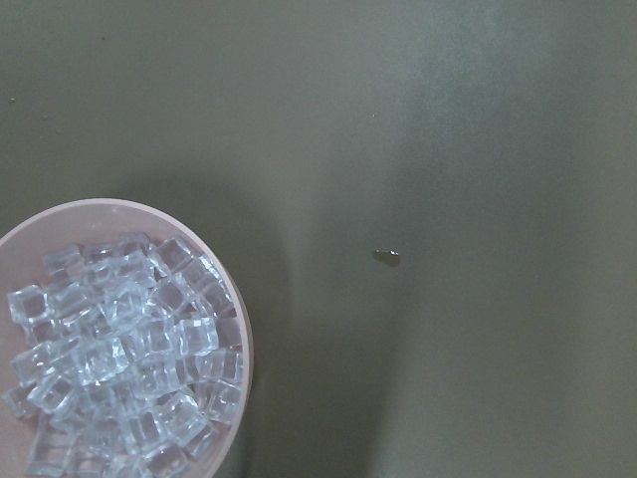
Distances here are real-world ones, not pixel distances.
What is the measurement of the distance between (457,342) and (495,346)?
1.04 inches

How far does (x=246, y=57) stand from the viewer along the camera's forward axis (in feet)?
1.299

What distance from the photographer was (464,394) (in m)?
0.330

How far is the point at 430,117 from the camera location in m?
0.365

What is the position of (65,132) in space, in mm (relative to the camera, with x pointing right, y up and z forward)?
(-227, 93, 410)

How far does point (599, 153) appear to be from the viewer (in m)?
0.342

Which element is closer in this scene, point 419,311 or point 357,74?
point 419,311

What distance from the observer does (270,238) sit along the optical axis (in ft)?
1.207

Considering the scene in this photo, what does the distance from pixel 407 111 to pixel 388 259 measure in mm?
120

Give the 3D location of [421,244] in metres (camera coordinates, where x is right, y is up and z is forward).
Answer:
(0.077, -0.005, 0.350)

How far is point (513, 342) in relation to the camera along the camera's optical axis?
33.0 cm

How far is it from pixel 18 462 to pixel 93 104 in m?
0.289

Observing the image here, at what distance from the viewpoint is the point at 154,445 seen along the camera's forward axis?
30.0 centimetres

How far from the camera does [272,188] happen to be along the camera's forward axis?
37.4 cm

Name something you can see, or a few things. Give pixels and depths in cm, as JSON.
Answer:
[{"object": "ice", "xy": [118, 348], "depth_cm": 30.2}]

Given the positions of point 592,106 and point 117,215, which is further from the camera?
point 592,106

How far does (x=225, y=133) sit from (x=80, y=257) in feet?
0.488

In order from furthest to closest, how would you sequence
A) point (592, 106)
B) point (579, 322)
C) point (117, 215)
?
point (592, 106) > point (579, 322) > point (117, 215)
